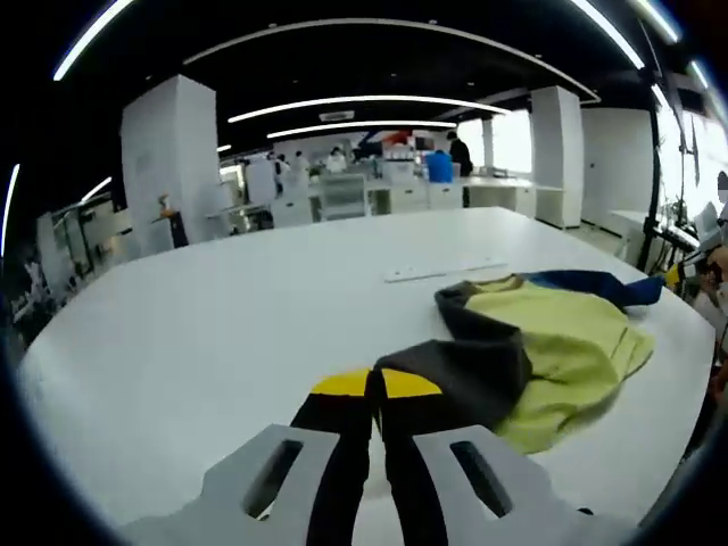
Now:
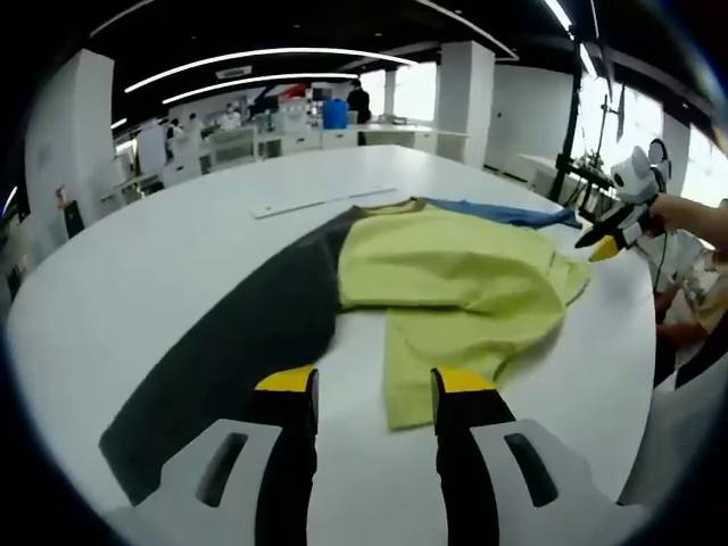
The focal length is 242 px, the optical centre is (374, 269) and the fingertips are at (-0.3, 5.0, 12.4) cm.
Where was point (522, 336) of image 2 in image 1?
[583, 400]
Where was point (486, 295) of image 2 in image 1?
[564, 368]
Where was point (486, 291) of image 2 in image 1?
[564, 365]
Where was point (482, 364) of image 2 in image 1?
[551, 419]
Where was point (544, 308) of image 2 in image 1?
[603, 380]
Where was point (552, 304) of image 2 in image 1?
[610, 376]
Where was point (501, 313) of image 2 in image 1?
[571, 382]
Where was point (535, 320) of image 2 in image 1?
[595, 388]
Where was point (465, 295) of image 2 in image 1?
[549, 367]
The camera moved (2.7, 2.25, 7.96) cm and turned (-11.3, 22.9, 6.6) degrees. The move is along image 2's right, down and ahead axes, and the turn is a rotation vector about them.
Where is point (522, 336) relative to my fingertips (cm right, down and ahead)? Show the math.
Same point in image 1: (583, 400)
Lens distortion: too large to triangulate
Depth ≈ 17.2 cm
Right of the camera ≈ 12.6 cm
Down from the camera ≈ 5.7 cm
Offset = (right, down, depth) − fingertips = (12.6, 5.7, 17.2) − (-0.3, 5.0, 12.4) = (12.9, 0.7, 4.8) cm
Between the fingers? no
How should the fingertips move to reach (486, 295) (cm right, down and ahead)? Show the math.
Same point in image 1: (564, 368)
Lens distortion: too large to triangulate
Depth ≈ 20.4 cm
Right of the camera ≈ 10.3 cm
Down from the camera ≈ 2.4 cm
Offset = (right, down, depth) − fingertips = (10.3, 2.4, 20.4) − (-0.3, 5.0, 12.4) = (10.6, -2.6, 8.0) cm
Between the fingers? no
